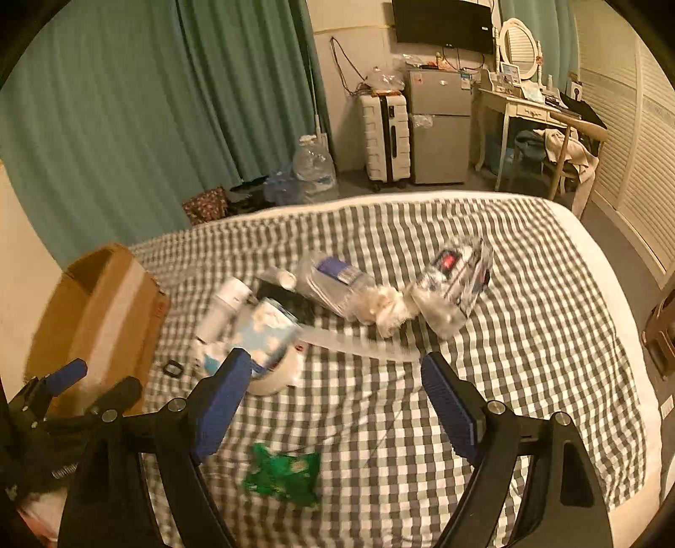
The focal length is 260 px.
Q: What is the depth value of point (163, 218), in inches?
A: 44.8 inches
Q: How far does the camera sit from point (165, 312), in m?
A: 0.363 metres
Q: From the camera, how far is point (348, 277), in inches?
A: 11.2 inches
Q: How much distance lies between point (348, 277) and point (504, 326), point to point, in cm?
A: 19.7 centimetres
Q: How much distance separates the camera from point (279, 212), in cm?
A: 46.8 centimetres
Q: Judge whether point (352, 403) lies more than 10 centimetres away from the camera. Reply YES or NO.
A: YES
